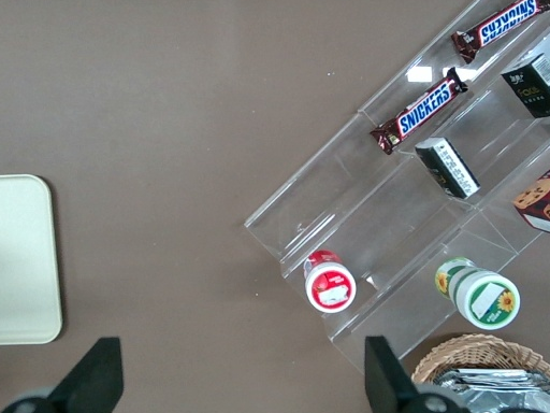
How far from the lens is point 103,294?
0.64m

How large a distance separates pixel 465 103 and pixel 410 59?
0.10m

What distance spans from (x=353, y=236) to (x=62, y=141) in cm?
44.1

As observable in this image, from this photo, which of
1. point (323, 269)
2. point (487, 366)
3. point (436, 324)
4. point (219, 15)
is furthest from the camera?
point (487, 366)

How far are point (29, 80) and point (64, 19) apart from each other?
9.9cm

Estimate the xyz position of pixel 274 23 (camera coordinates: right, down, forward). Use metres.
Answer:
(-0.001, -0.255, 0.587)

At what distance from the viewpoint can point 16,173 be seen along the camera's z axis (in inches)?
24.38

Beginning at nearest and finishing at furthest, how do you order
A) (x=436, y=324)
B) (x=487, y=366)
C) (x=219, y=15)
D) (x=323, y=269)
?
1. (x=323, y=269)
2. (x=436, y=324)
3. (x=219, y=15)
4. (x=487, y=366)

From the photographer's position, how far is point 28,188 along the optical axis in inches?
24.40

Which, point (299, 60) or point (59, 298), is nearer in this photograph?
point (299, 60)

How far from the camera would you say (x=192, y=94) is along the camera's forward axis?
0.60m

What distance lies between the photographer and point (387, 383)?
0.371 feet

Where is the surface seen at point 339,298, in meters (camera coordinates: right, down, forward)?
(0.065, 0.092, 0.432)

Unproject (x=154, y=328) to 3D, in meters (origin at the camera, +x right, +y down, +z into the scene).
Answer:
(-0.182, 0.184, 0.649)

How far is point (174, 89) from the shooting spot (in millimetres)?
600

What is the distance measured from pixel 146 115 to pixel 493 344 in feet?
1.95

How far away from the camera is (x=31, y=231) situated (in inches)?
24.79

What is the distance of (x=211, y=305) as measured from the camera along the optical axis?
641 mm

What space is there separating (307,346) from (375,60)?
42.9 centimetres

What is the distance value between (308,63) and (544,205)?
13.47 inches

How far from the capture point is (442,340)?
0.65 metres

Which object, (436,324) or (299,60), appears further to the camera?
(299,60)

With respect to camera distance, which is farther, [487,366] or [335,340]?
[487,366]
